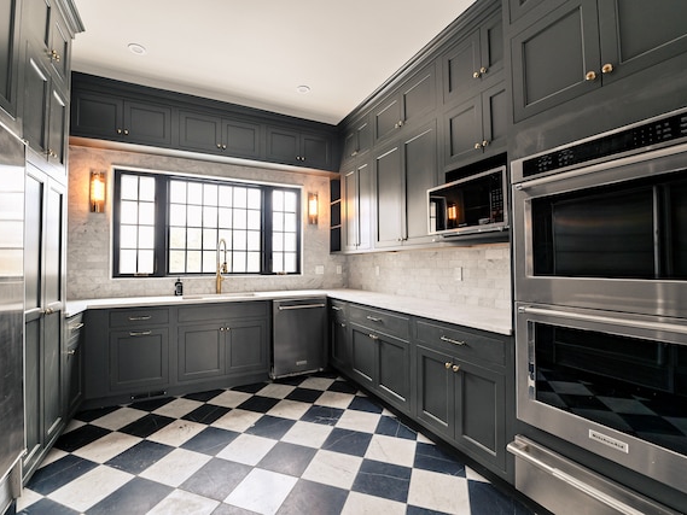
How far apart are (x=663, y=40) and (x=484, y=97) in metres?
1.08

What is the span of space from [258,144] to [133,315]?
2175 mm

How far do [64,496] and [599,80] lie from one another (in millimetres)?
3196

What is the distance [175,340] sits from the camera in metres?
3.08

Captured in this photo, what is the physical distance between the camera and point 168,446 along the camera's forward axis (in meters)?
2.21

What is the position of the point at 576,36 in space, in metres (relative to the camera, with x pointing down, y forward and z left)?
(-0.94, 1.45, -0.99)

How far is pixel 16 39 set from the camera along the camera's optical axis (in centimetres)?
152

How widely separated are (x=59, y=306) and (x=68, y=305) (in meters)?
0.66

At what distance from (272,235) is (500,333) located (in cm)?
308

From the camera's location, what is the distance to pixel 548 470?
4.86ft

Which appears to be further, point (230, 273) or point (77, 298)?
point (230, 273)

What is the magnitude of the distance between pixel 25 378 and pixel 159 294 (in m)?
1.88

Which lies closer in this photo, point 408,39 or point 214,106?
point 408,39

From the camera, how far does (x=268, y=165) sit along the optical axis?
392 centimetres

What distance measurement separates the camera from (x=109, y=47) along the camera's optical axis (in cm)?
264

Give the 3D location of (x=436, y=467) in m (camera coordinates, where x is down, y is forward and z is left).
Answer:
(1.27, 2.03, -0.56)

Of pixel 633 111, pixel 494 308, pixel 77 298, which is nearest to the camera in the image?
pixel 633 111

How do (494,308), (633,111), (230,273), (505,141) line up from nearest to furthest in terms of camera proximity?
(633,111) → (505,141) → (494,308) → (230,273)

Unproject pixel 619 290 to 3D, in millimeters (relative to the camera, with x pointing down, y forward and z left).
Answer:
(121, 1273, -1027)

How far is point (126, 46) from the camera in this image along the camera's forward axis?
264cm

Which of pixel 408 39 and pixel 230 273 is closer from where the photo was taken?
pixel 408 39

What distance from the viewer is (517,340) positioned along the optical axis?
167cm

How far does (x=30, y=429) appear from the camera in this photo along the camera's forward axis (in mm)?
1793
